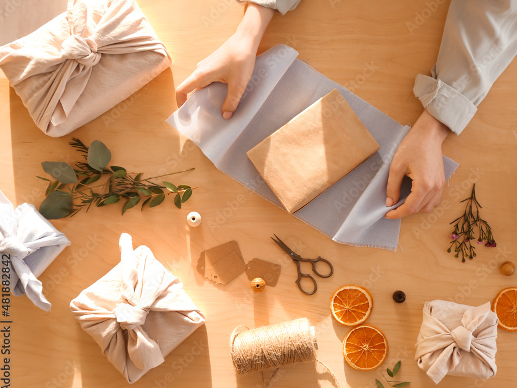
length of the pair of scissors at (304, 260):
96 mm
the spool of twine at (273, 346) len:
118 mm
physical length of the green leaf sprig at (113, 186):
236 mm
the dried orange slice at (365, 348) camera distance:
664 mm
